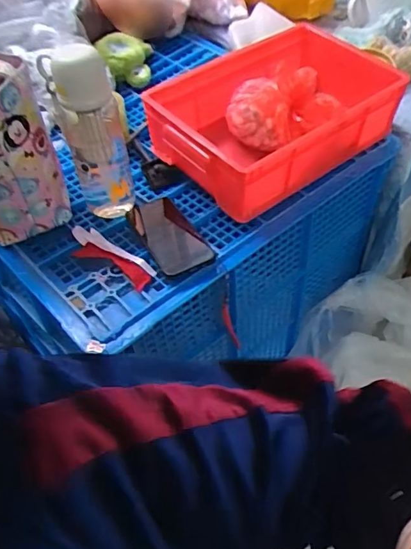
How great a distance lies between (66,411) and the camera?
0.204 m

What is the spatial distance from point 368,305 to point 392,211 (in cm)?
18.3

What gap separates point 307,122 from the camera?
0.753 m

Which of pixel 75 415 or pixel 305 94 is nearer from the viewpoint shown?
pixel 75 415

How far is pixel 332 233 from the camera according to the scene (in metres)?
0.880

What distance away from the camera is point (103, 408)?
21.4 centimetres

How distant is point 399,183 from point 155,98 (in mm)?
457

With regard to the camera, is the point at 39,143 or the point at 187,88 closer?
the point at 39,143

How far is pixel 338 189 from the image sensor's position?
782mm

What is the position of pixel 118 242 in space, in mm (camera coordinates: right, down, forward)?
(-129, -45, 737)

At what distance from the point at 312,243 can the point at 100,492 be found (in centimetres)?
69.3

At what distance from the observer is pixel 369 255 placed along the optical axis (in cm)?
101.1

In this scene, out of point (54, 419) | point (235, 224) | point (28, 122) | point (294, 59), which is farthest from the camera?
point (294, 59)

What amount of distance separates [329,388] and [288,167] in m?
0.481

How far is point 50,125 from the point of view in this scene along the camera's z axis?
905 millimetres

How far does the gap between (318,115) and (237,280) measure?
273 mm

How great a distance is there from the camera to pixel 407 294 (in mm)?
956

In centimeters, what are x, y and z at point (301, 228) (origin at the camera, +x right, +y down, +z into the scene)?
(15.4, -7.1, 78.4)

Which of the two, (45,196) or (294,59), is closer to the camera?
(45,196)

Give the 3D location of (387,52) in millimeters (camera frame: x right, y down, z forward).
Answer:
(342, -409, 954)

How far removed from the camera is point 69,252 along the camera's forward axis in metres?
0.707

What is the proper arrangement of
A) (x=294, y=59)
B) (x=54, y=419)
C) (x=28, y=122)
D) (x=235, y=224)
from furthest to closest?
1. (x=294, y=59)
2. (x=235, y=224)
3. (x=28, y=122)
4. (x=54, y=419)

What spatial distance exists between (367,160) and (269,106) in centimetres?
18.5
